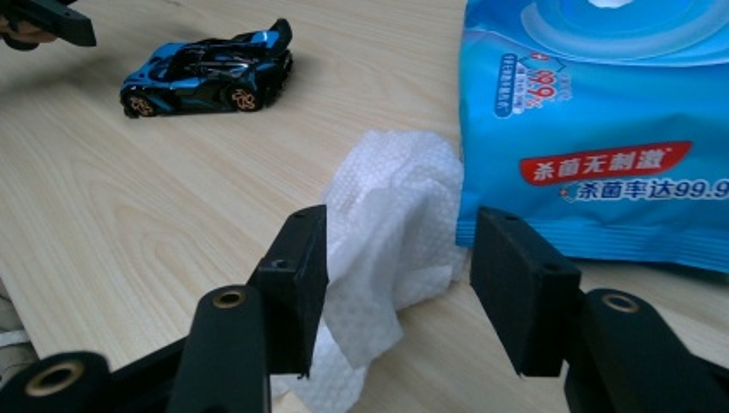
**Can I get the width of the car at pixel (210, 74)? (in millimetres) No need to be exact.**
54 mm

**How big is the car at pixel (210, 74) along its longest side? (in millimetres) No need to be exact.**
132 mm

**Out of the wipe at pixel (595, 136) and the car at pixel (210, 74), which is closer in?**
the wipe

